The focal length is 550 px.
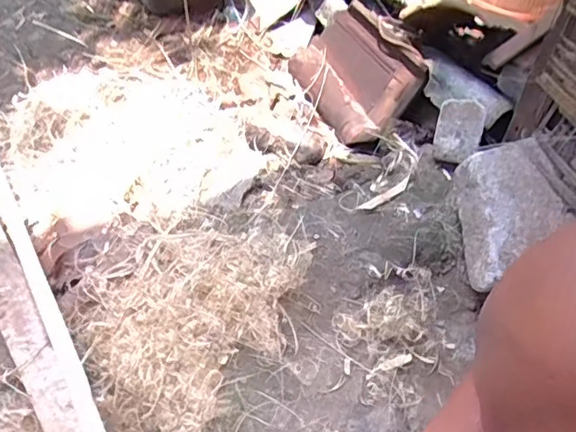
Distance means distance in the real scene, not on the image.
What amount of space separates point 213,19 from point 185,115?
298 millimetres

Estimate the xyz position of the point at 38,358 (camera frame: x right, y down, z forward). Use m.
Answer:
(-0.302, 0.173, 0.678)

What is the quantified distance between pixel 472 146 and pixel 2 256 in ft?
2.412

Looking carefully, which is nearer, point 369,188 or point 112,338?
point 112,338

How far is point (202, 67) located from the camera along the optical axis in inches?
45.31

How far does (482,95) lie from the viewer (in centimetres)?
91.3

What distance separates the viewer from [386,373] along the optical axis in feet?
2.286

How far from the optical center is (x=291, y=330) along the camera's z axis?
0.736 m

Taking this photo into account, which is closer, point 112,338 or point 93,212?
point 112,338

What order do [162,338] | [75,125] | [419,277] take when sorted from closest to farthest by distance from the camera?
[162,338] → [419,277] → [75,125]

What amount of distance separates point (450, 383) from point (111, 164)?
654 millimetres

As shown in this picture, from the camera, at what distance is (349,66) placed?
3.574ft

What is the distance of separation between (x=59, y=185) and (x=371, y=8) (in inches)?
25.29

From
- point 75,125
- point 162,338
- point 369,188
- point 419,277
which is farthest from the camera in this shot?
point 75,125

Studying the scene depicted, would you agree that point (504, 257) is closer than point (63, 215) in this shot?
Yes

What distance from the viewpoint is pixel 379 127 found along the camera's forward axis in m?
1.013

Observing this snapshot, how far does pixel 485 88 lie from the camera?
3.006 ft

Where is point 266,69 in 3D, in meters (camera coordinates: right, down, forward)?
(-0.044, -0.309, 1.188)

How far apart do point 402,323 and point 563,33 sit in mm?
441

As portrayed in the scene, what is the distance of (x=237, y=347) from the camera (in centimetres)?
70.6

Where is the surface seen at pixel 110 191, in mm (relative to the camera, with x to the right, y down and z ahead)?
(-290, -39, 927)

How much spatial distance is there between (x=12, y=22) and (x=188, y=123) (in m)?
0.470

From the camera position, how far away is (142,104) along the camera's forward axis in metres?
1.077
